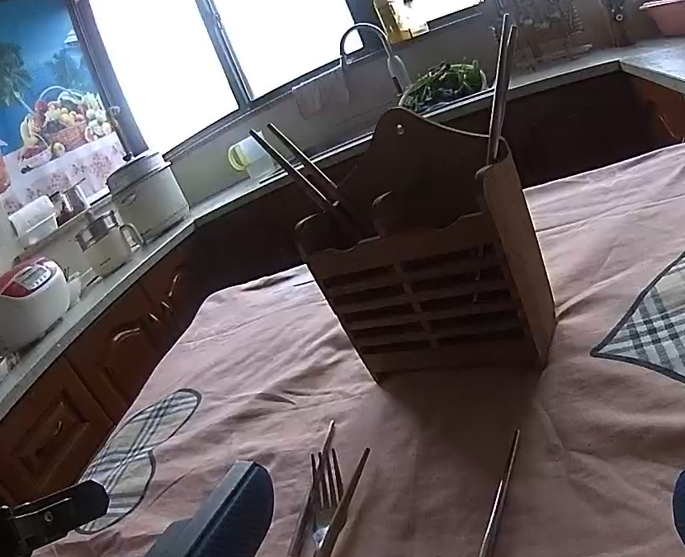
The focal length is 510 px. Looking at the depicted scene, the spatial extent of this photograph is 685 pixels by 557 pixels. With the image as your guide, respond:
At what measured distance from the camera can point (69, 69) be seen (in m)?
2.170

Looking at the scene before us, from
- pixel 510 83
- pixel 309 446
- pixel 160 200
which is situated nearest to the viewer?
pixel 309 446

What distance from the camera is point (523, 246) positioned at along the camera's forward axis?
0.315m

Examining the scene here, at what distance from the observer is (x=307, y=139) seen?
2.062 metres

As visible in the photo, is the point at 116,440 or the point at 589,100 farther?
the point at 589,100

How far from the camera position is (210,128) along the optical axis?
7.731 feet

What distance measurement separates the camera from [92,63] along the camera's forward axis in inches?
91.50

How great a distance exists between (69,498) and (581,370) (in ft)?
0.998

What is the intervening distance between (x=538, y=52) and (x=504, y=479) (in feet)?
5.382

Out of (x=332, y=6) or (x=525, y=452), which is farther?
(x=332, y=6)

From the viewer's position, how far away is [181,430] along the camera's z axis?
0.485 m

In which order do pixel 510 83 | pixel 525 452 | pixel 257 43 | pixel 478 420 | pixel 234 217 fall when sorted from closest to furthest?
pixel 525 452
pixel 478 420
pixel 510 83
pixel 234 217
pixel 257 43

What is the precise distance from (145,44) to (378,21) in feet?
4.054

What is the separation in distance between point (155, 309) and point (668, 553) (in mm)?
1507

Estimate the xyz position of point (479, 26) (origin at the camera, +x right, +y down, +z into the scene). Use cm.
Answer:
(45.3, -94.1, 166.9)

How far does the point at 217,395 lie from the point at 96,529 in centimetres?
19.1

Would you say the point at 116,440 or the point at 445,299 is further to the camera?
the point at 116,440

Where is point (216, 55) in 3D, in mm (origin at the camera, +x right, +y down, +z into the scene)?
(-646, -1045, 2214)

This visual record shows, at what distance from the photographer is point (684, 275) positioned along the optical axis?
31.4cm

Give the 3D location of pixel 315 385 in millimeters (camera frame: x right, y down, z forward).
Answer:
(-25, 93, 440)

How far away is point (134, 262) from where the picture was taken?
1.564 metres

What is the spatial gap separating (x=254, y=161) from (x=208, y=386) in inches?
59.89

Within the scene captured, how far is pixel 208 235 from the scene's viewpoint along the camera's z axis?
5.761 feet
